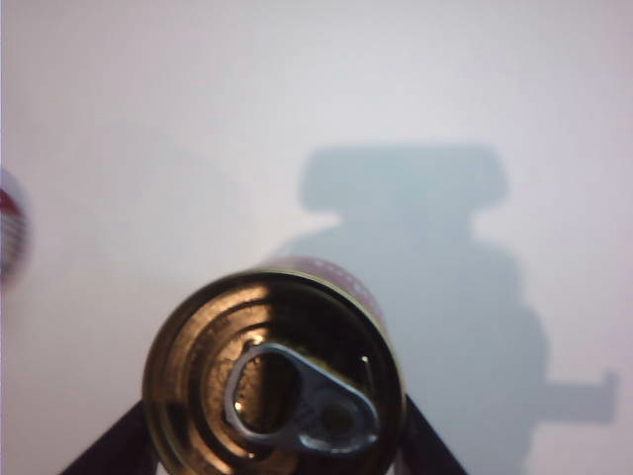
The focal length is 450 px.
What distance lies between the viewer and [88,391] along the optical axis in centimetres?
20.8

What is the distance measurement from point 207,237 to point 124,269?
42 millimetres

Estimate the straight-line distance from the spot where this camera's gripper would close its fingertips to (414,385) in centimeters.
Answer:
11.1

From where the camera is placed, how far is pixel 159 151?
0.680 ft

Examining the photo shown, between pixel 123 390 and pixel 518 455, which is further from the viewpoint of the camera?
pixel 123 390

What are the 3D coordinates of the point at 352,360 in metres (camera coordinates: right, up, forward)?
(0.006, -0.025, 0.091)

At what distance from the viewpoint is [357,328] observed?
8.9 cm

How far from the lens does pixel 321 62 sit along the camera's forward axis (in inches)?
7.85

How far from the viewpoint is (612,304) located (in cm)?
18.4

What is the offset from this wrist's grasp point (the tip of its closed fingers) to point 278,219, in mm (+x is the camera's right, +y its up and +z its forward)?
(-11, 45, 105)

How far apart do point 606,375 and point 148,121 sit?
225 mm

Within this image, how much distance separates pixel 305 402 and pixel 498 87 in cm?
16.0

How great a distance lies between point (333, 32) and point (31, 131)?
0.150 metres

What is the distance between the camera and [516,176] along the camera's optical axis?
0.190 m

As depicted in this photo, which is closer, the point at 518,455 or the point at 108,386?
the point at 518,455

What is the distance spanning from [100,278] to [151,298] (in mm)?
27

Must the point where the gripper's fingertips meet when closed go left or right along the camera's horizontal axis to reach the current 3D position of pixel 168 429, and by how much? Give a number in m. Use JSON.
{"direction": "left", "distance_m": 0.023}

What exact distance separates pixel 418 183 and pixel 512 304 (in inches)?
2.51

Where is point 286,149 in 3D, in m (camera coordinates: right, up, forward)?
(-0.016, 0.038, 0.201)

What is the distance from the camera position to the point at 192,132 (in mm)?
206

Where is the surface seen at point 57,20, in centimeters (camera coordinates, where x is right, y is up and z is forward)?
(-12.5, 10.2, 21.3)

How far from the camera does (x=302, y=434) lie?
88mm

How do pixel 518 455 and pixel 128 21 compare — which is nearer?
pixel 518 455

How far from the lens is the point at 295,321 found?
0.090m

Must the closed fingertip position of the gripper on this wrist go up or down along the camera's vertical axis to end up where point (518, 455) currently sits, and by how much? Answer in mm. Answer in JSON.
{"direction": "down", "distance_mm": 53}
